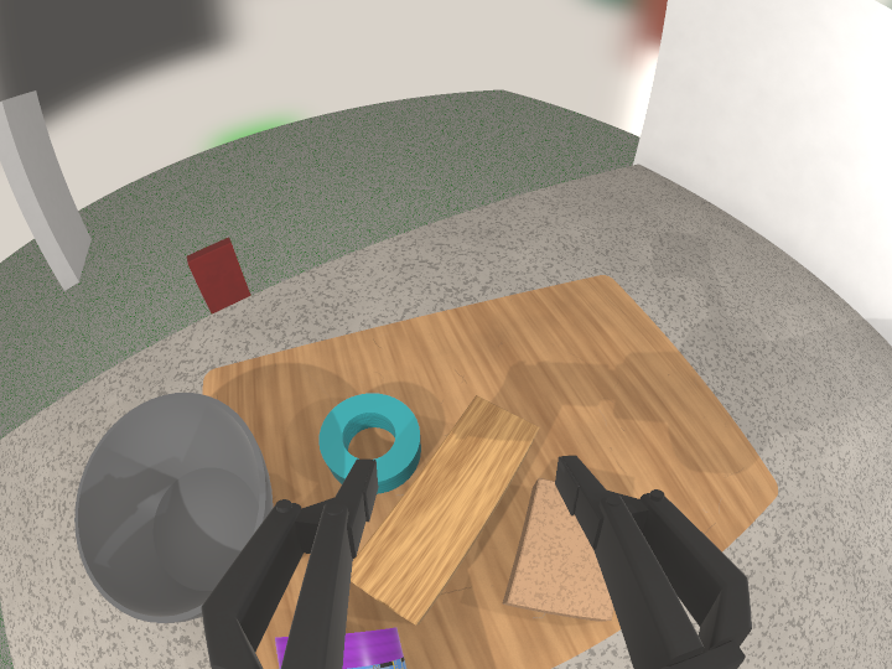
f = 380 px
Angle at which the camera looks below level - 47°
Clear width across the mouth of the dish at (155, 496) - 4.9 inches
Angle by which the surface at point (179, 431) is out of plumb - 23°
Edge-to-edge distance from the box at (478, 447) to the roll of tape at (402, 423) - 0.5 inches
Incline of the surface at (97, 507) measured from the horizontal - 75°
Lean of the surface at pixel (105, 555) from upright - 18°
